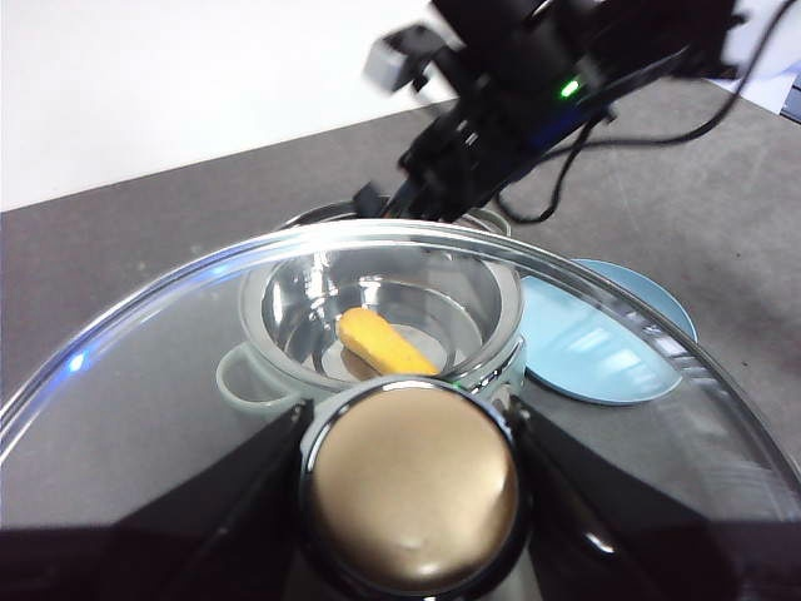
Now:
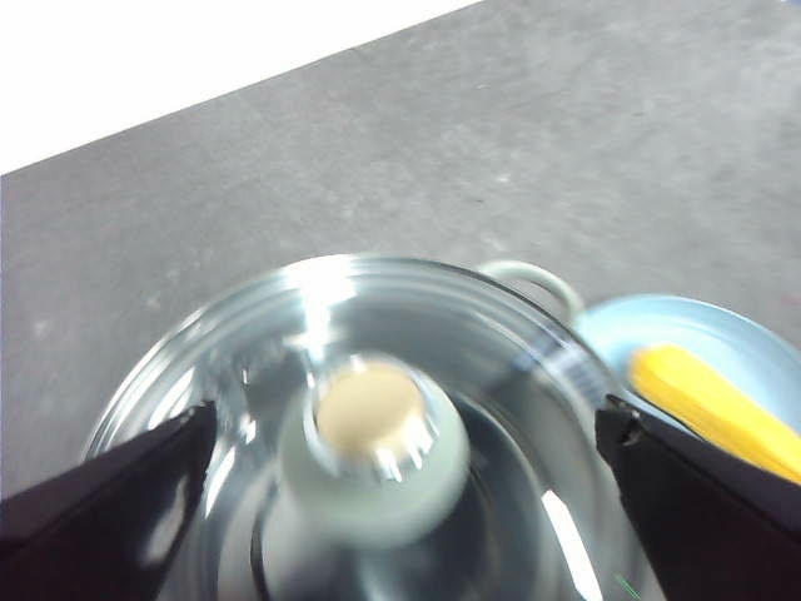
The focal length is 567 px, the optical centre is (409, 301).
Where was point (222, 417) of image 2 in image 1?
[311, 266]
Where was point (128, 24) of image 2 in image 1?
[266, 80]
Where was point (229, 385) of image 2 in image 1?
hidden
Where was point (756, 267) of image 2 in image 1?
[668, 253]
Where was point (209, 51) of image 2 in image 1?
[312, 103]
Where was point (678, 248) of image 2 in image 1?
[615, 239]
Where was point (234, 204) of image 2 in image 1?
[319, 195]
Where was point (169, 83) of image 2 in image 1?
[284, 121]
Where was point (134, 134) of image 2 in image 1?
[257, 152]
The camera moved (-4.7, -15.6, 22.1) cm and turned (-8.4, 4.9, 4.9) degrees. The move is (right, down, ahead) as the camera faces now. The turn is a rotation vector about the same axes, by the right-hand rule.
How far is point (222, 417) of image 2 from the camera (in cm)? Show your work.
Same point in image 1: (311, 266)
Lens distortion: small
Corrected for the turn = (311, 266) rotated by (8.4, -4.9, -4.9) degrees = (251, 191)
Disparity in y = 191 − 417 = -226 px
Pixels from centre = 191 − 301 = -110 px
Depth = (focal length × move down − pixels from centre × move ahead) / disparity = (567 × (-15.6) − (-110) × 22.1) / (-226) = (-8845.2 − (-2431)) / (-226) = -6414.2 / (-226) = 28.4 cm
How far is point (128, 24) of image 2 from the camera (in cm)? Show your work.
Same point in image 1: (266, 80)
Lens distortion: small
Corrected for the turn = (266, 80) rotated by (8.4, -4.9, -4.9) degrees = (176, -13)
Disparity in x = 176 − 128 = 48 px
Pixels from centre = 176 − 409 = -233 px
Depth = (focal length × move right − pixels from centre × move ahead) / disparity = (567 × (-4.7) − (-233) × 22.1) / 48 = (-2664.9 − (-5149.3)) / 48 = 2484.4 / 48 = 51.8 cm
